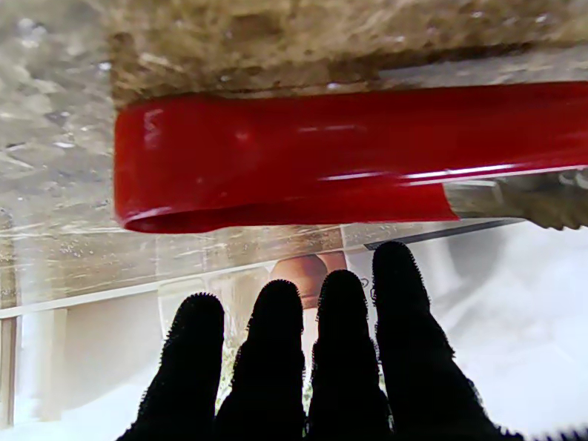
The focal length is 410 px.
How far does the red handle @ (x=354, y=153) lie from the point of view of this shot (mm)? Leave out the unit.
84

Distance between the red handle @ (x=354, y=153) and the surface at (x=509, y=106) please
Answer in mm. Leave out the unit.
36

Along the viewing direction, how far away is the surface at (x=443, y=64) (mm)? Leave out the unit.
87

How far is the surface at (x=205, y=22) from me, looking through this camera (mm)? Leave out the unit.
69

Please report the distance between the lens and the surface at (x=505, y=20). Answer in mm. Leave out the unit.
75

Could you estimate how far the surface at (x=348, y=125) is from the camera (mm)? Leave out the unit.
84

